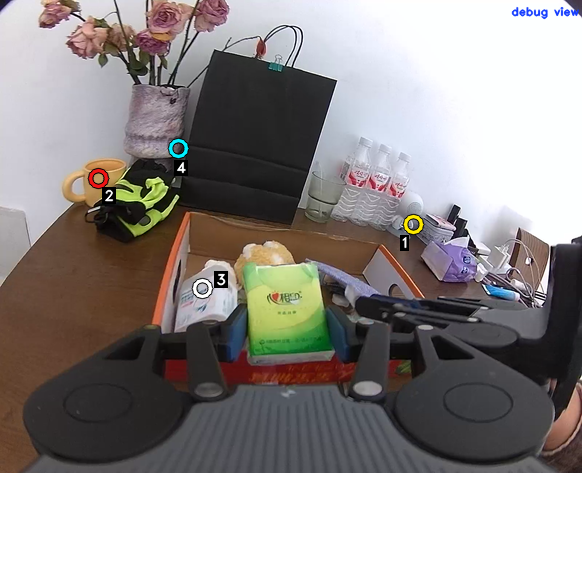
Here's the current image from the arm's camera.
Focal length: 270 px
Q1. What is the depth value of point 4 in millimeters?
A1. 503 mm

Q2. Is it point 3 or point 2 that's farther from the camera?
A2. point 2

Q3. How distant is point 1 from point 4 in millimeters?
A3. 714 mm

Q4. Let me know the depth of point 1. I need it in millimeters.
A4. 813 mm

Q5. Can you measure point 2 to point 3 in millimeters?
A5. 339 mm

